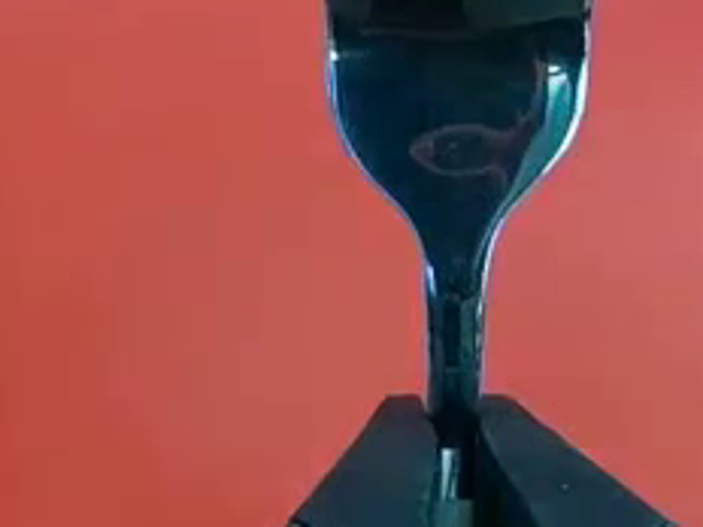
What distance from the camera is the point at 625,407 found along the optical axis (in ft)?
0.85

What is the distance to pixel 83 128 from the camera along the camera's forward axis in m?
0.20

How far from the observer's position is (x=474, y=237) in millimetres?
99

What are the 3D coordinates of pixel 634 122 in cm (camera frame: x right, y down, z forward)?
(7.7, -3.8, 26.6)

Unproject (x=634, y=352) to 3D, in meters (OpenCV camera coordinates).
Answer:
(0.076, 0.024, 0.261)

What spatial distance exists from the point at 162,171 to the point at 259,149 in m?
0.02

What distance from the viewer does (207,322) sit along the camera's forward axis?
205 mm

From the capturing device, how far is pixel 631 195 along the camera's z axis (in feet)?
0.87

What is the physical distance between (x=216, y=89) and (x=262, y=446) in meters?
0.08

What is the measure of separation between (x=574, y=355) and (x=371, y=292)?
0.06 m

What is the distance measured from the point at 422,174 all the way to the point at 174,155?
11.6 cm

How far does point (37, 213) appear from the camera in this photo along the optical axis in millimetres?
190

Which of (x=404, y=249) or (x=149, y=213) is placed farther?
(x=404, y=249)

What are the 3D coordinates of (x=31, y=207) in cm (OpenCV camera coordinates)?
(-6.1, -1.1, 19.0)

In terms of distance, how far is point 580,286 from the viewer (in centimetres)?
25.4

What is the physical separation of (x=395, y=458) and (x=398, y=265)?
0.14 m

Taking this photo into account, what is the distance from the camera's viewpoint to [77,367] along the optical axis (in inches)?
7.55

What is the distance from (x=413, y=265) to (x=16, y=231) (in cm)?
8.9

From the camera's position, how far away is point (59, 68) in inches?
7.63
